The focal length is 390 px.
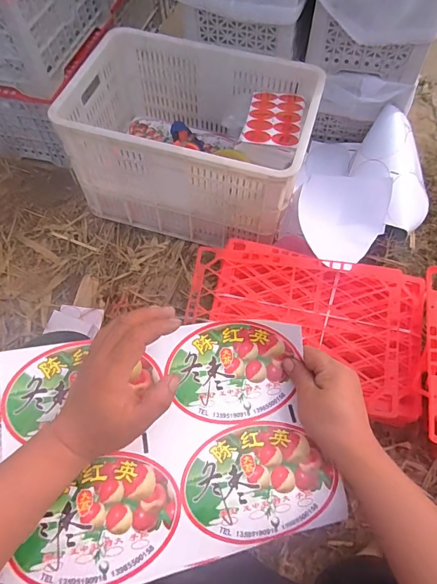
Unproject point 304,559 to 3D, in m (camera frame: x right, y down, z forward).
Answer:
(0.162, 0.503, 0.742)

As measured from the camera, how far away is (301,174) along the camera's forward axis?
3.471ft

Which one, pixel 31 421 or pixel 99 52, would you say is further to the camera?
pixel 99 52

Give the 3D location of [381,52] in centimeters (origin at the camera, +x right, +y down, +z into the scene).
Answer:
(37.4, -55.0, 90.6)

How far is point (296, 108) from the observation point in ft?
2.905

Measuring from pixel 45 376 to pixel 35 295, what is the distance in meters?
0.635

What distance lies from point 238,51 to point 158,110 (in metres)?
0.256

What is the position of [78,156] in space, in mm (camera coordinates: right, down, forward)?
(-305, -294, 856)

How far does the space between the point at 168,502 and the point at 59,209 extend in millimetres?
889

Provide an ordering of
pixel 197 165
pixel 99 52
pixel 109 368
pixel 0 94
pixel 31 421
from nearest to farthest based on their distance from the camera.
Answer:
pixel 109 368, pixel 31 421, pixel 197 165, pixel 99 52, pixel 0 94

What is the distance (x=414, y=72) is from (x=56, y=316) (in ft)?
3.379

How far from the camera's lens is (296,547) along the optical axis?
2.459 feet

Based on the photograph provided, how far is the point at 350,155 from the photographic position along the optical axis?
1.049 meters

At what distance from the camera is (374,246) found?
94.0 centimetres

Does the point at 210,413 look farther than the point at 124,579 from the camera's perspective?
Yes

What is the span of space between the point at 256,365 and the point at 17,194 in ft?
3.051

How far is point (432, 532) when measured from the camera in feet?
1.090

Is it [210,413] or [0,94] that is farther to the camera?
[0,94]

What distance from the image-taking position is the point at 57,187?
1.099m

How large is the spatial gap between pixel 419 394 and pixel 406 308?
0.174 metres

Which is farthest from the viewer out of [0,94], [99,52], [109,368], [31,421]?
[0,94]

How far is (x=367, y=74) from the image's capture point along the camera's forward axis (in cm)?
94.8

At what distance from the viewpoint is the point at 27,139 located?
1104mm
